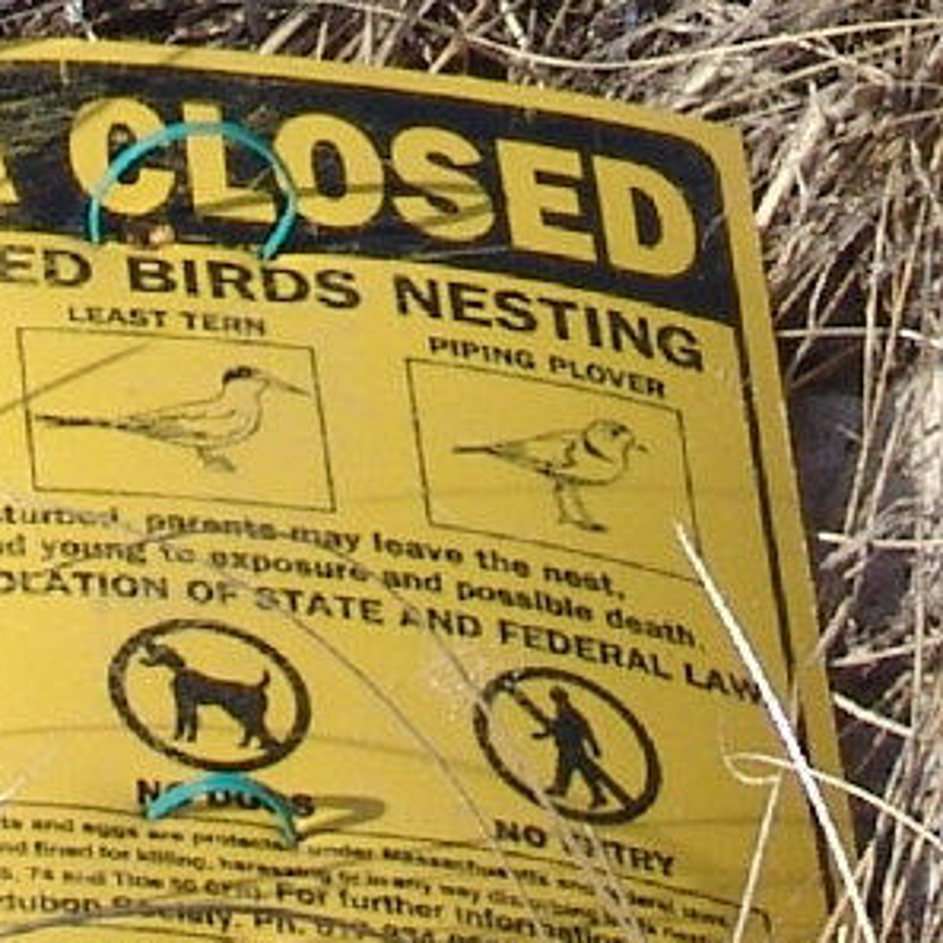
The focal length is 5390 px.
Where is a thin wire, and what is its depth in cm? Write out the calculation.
Location: (198, 131)
Edge pixels: (109, 166), (296, 185)
Size in pixels = sqrt((296 - 109)^2 + (185 - 166)^2) = 188 px
Real size: about 5.1 cm
Depth = focal length * real size / size in pixels = 5390 * 5.1 / 188 = 146.2 cm
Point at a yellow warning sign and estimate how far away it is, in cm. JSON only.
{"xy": [157, 550], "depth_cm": 139.5}
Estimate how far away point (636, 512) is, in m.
1.429
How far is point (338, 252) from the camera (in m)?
1.460
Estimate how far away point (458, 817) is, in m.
1.372
